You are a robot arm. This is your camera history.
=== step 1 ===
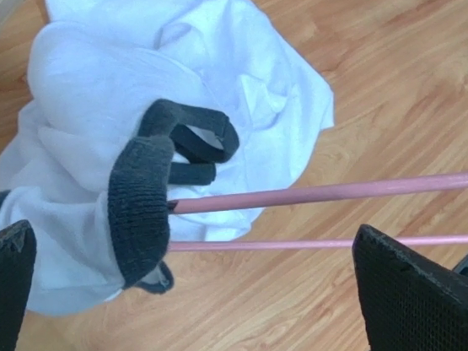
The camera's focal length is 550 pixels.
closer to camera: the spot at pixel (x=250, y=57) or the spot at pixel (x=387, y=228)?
The spot at pixel (x=250, y=57).

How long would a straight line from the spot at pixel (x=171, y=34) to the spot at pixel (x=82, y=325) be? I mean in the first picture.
Approximately 25.0 cm.

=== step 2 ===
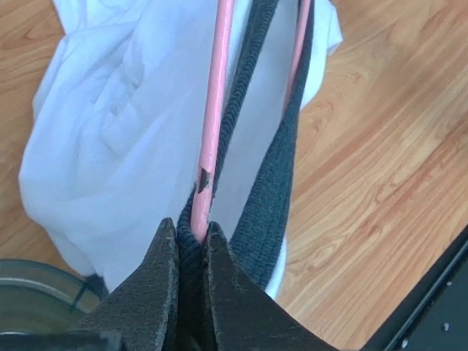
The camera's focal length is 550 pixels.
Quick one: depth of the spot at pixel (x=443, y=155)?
Approximately 54.1 cm.

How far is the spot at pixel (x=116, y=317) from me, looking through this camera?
Approximately 8.4 cm.

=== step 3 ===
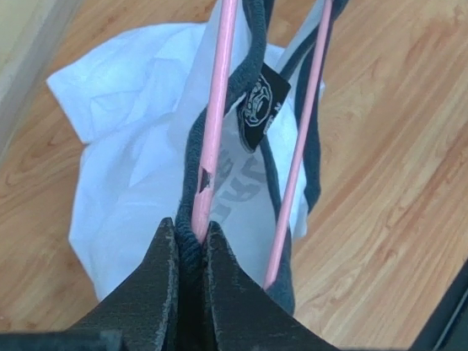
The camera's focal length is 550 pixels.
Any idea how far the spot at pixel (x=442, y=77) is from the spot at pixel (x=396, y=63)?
Approximately 5.2 cm.

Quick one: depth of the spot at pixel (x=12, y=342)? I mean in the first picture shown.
Approximately 12.8 cm.

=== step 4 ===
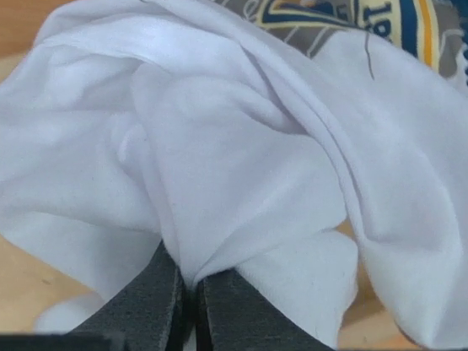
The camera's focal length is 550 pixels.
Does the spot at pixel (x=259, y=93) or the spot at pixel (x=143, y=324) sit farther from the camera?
The spot at pixel (x=259, y=93).

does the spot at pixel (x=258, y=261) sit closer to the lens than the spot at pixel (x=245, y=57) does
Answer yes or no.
Yes.

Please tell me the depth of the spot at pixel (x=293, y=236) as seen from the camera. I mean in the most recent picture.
Approximately 13.1 cm.

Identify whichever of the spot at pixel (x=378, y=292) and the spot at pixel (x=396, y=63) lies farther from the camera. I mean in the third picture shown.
The spot at pixel (x=396, y=63).

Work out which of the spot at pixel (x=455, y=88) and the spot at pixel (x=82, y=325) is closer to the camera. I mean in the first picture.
The spot at pixel (x=82, y=325).

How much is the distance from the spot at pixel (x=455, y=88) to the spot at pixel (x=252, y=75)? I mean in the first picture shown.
Approximately 29.6 cm.

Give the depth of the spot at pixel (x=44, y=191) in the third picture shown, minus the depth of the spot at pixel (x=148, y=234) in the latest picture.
36.6 cm.

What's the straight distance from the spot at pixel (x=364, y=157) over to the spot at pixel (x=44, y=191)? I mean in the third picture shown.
Approximately 31.7 cm.

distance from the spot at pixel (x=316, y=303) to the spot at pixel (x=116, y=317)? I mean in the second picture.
Approximately 38.8 cm.

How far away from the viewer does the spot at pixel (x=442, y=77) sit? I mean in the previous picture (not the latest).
Approximately 61.9 cm.

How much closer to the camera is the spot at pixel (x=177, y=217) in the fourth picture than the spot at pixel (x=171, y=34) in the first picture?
34.3 cm.

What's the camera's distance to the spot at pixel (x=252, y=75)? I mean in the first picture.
Approximately 46.6 cm.

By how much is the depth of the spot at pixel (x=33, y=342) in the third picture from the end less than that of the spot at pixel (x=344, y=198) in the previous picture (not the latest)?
50.8 cm.

